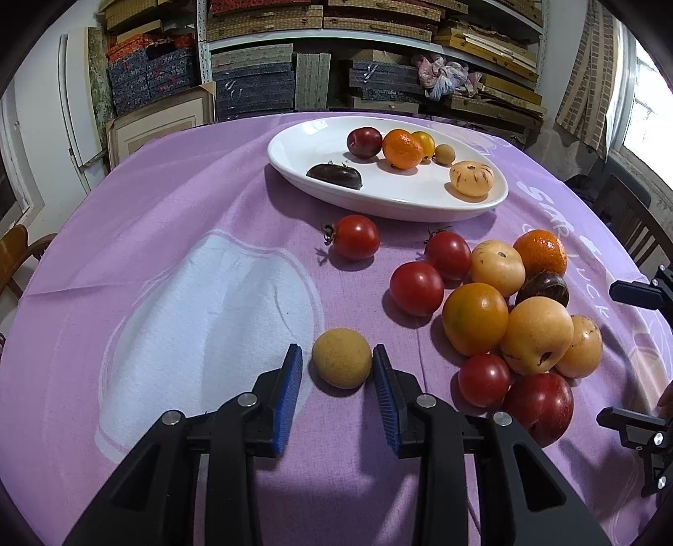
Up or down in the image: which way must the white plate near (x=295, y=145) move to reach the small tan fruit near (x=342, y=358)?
Down

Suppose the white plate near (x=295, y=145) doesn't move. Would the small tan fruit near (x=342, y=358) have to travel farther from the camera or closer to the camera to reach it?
Farther

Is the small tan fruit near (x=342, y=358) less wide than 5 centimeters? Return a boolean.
True

